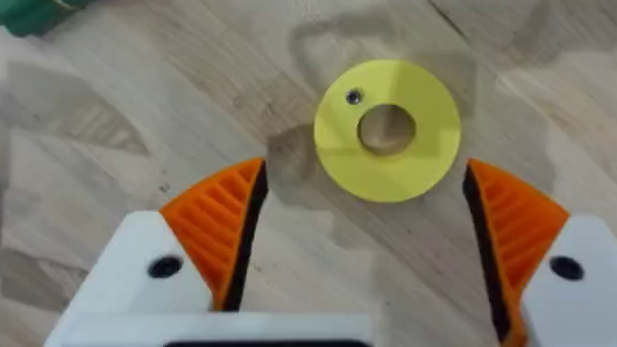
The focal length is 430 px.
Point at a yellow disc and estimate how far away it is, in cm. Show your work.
Pixel: (391, 178)
Endpoints: (336, 181), (438, 79)
Span in the image = sqrt((438 - 336)^2 + (181 - 79)^2) = 144 px
Actual span ≈ 8.9 cm
Distance from the camera = focal length * actual span / span in the image = 430 * 8.9 / 144 = 26.6 cm
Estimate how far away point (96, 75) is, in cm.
27.9
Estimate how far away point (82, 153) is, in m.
0.294
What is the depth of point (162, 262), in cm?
15.0
